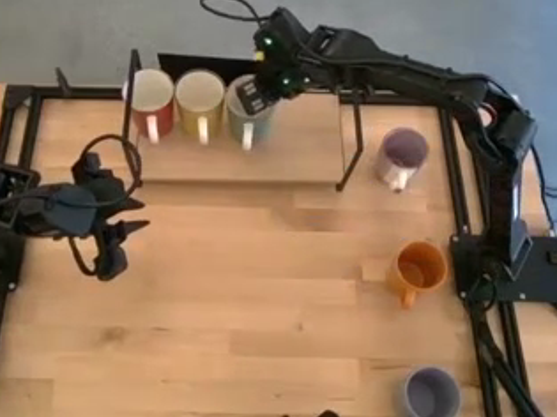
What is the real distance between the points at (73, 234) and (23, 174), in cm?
11.2
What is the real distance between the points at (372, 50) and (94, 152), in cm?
41.9
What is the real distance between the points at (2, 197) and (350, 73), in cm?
49.1
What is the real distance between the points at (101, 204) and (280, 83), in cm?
38.1
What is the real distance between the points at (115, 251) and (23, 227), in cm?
12.3
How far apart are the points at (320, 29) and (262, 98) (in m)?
0.155
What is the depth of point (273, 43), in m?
0.851
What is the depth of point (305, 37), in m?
0.839
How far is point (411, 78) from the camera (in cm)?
75.0
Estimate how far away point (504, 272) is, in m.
0.937
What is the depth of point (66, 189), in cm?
66.5
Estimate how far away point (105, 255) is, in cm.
76.3
